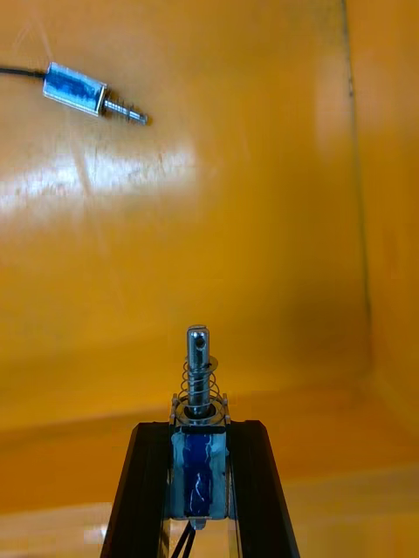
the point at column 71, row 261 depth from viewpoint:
21.1 cm.
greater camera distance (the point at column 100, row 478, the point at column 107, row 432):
The point at column 107, row 432.
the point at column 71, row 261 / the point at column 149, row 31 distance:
13.4 cm.
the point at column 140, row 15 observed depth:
17.4 cm.
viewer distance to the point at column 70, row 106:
18.7 cm.
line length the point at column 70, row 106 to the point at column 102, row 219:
6.3 cm.
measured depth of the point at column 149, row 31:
17.6 cm.
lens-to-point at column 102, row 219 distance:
20.3 cm.
